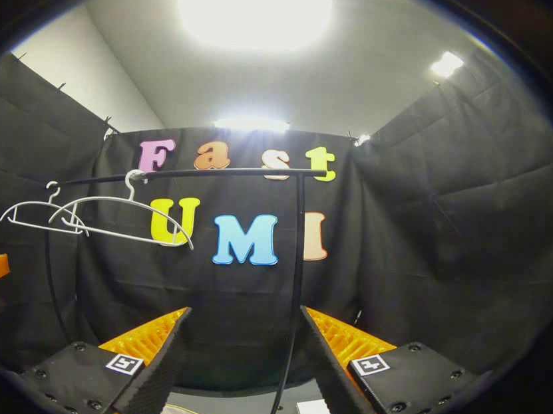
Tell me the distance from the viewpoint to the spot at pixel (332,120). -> 271.7 centimeters.
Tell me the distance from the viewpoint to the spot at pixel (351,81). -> 193.5 centimeters.
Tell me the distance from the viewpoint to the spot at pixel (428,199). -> 69.7 centimeters.
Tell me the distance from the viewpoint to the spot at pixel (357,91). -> 208.5 centimeters.
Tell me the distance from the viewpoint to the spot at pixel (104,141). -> 114.8 centimeters.
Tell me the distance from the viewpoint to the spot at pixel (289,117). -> 271.1 centimeters.
